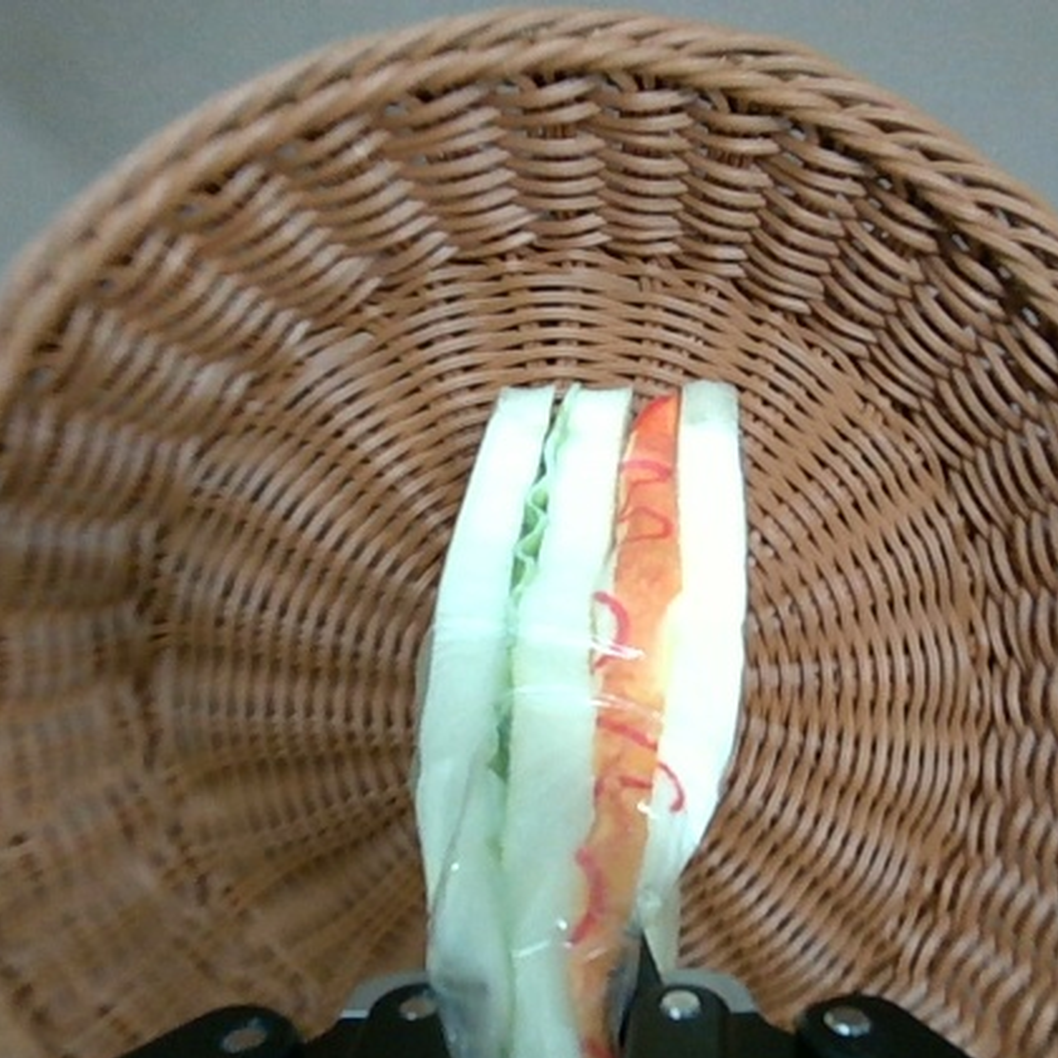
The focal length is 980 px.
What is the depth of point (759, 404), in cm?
24.6
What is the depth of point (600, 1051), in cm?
12.0
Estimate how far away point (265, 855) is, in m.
0.249
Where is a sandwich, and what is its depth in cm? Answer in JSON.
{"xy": [580, 782], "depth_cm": 13.2}
